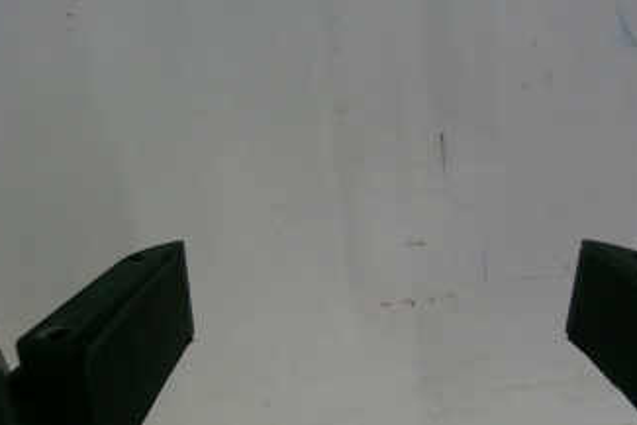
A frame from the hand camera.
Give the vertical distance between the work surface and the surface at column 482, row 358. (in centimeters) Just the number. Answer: 0.0
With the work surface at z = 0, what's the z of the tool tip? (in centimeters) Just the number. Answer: 6.7
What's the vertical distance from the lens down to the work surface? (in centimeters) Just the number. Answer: 17.1
